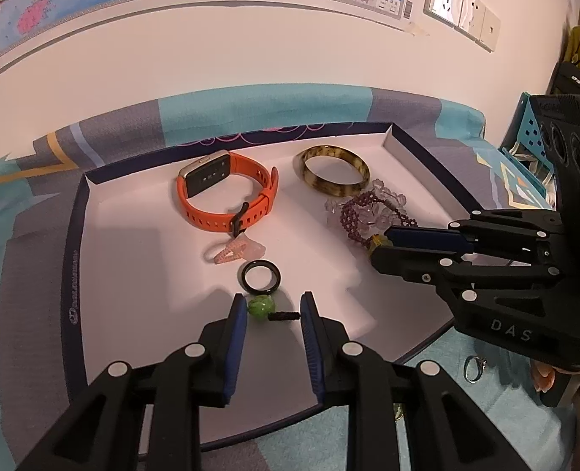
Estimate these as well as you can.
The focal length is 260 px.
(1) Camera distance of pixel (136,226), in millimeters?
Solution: 156 millimeters
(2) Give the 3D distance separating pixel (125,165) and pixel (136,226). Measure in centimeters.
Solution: 5.0 centimeters
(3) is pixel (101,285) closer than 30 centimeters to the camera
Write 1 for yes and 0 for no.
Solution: 1
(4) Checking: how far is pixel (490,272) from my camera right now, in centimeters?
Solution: 9.3 centimeters
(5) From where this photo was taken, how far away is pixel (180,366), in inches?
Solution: 2.6 inches
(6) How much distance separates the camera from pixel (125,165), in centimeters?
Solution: 16.0 centimeters
